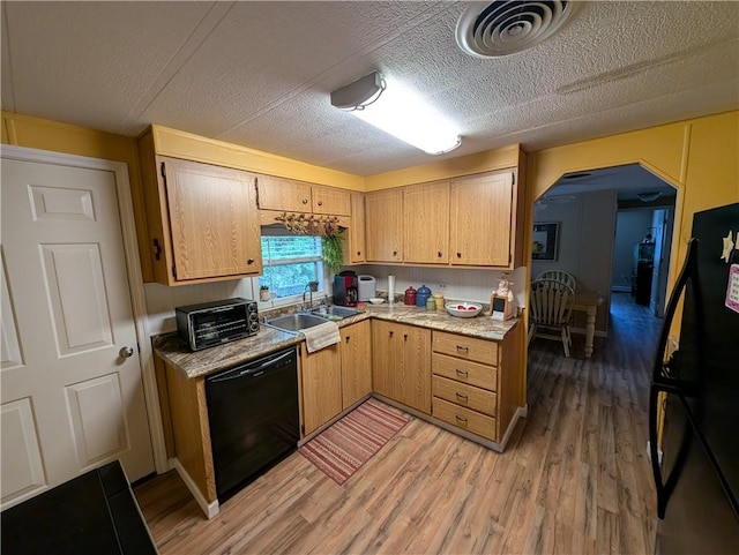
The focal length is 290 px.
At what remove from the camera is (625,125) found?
1.83 meters

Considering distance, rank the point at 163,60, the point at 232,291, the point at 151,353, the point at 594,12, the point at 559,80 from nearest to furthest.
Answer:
the point at 594,12
the point at 163,60
the point at 559,80
the point at 151,353
the point at 232,291

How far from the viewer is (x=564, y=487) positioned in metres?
1.86

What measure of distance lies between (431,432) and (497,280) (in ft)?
4.84

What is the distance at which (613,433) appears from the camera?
2348mm

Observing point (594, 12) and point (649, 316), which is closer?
point (594, 12)

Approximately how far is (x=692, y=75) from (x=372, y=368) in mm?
2810

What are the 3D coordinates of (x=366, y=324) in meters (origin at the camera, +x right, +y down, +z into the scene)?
(-0.03, 0.46, 2.76)

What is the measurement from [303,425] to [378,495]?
0.75m

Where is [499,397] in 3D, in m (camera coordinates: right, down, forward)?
(0.97, 0.89, 2.13)

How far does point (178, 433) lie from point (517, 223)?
9.70ft

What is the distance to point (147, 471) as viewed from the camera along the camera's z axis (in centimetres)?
202

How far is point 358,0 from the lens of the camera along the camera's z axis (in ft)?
2.75

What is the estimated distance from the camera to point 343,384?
8.50 feet

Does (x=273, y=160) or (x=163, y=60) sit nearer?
(x=163, y=60)

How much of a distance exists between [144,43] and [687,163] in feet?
9.39

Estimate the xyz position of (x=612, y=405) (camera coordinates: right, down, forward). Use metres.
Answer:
(2.33, 1.23, 2.74)

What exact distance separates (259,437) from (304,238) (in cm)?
182

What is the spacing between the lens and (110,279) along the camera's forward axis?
1.82 metres

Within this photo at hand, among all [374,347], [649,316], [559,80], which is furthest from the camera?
[649,316]

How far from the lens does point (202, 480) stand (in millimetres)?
1733

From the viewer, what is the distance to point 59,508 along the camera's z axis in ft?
2.80

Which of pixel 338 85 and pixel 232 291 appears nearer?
pixel 338 85
